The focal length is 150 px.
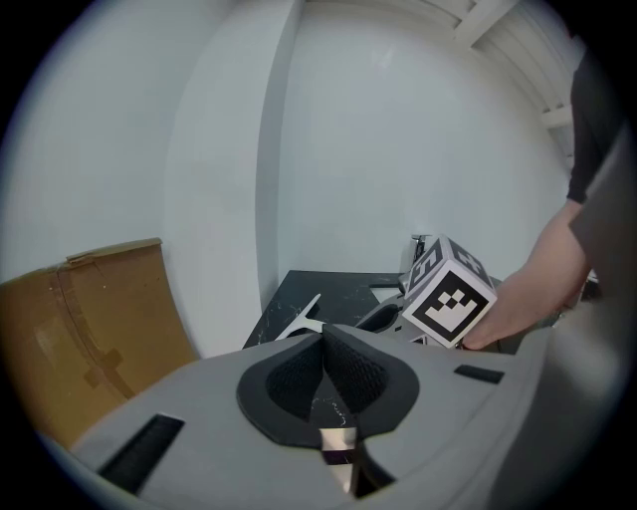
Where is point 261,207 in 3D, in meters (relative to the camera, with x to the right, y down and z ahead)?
(-0.159, -0.127, 0.384)

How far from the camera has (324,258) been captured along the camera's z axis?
582 mm

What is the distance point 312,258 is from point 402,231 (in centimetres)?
38.2

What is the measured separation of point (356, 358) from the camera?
70mm

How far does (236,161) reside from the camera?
0.32 meters

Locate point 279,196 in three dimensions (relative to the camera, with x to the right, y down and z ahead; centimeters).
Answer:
(-15.1, -21.5, 52.8)

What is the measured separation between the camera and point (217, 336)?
43.5 cm

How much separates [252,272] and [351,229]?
37.8 centimetres

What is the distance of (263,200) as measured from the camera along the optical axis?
39.3 cm

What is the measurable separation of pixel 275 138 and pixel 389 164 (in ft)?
1.41

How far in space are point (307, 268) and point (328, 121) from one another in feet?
1.92

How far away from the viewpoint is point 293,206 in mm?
537

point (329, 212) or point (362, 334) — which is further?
point (329, 212)

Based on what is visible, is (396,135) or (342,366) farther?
(396,135)

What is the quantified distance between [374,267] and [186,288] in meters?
0.69

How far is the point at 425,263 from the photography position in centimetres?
14.0

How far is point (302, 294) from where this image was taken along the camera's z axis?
40.3cm

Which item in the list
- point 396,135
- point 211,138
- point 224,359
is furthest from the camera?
point 396,135

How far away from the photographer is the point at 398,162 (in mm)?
499

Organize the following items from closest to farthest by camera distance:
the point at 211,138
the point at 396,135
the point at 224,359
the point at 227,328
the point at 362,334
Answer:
the point at 224,359 < the point at 362,334 < the point at 211,138 < the point at 227,328 < the point at 396,135

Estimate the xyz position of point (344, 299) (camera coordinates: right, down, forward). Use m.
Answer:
(0.068, 0.122, 0.393)

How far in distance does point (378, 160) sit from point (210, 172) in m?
0.56
